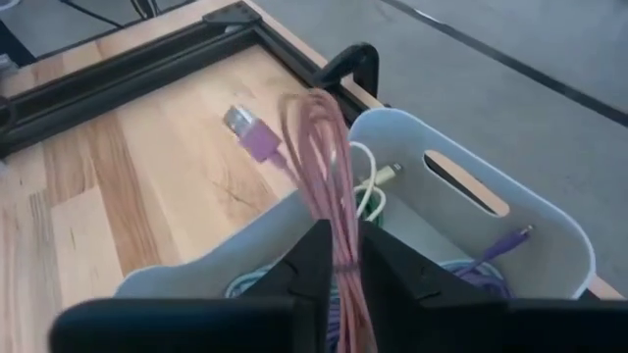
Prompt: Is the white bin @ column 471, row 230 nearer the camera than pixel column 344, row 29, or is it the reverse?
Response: The nearer one is the white bin @ column 471, row 230.

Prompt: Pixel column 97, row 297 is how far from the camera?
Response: Roughly 0.230 meters.

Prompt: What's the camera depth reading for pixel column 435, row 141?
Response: Close to 0.191 meters.

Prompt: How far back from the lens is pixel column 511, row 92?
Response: Somewhere near 1.492 meters.

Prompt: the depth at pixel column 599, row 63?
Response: Pixel column 599, row 63 sits about 1.542 meters away.

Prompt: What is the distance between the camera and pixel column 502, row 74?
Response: It's about 1.571 meters away.

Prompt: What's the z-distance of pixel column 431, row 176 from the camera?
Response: 0.205 meters from the camera.

